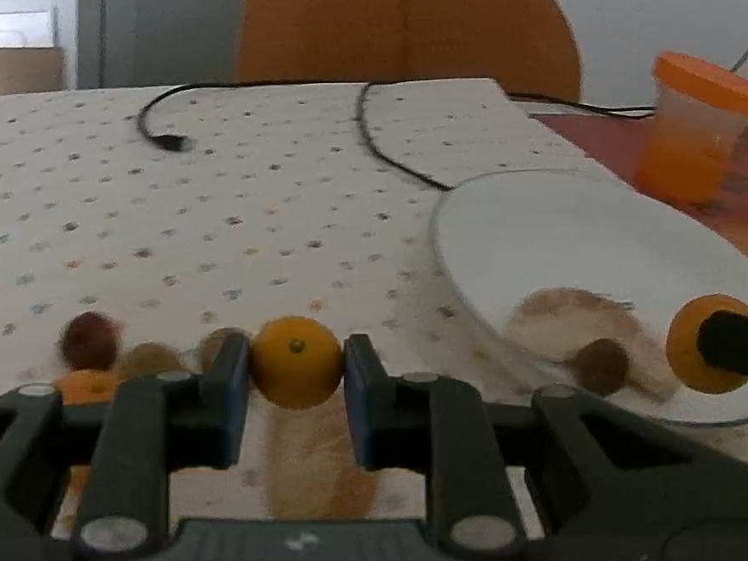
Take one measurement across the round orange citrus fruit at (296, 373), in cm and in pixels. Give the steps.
Physical span ~ 2.2 cm
Opposite edges: (296, 316), (296, 410)
Span in pixels = 410 - 316 = 94 px
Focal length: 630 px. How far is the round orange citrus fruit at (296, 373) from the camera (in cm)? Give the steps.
Depth = focal length * physical span / span in pixels = 630 * 2.2 / 94 = 14.7 cm
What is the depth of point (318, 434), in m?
0.205
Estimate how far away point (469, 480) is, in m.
0.071
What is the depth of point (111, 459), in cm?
7.5
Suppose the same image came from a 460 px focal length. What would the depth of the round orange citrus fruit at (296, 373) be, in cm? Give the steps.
Depth = focal length * physical span / span in pixels = 460 * 2.2 / 94 = 10.8 cm
